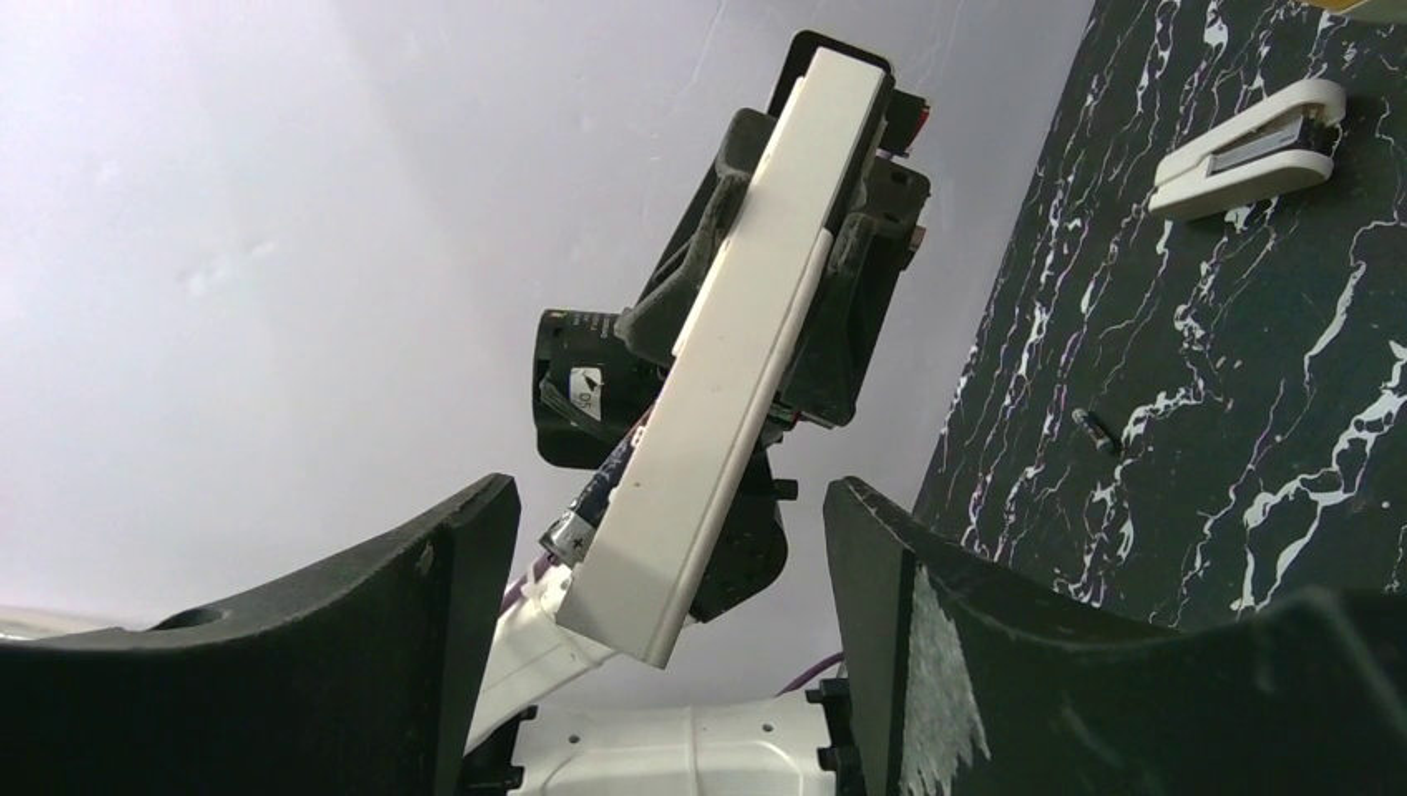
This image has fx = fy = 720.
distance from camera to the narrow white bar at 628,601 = 13.2 cm
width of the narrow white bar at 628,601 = 2.1 cm
